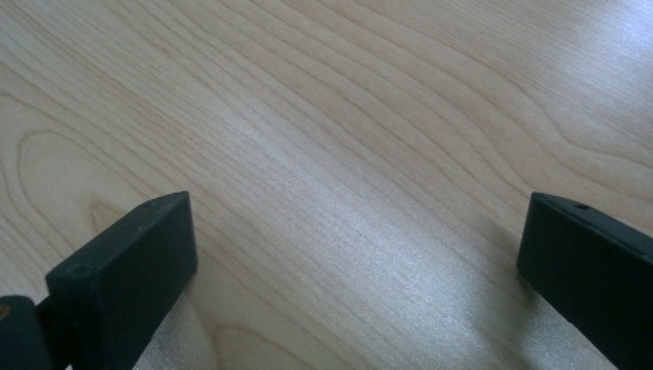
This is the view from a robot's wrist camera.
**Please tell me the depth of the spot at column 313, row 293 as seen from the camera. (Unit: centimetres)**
9.3cm

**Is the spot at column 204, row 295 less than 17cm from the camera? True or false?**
True

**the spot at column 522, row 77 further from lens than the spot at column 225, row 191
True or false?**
True

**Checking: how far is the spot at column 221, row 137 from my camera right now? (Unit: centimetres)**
11.7cm

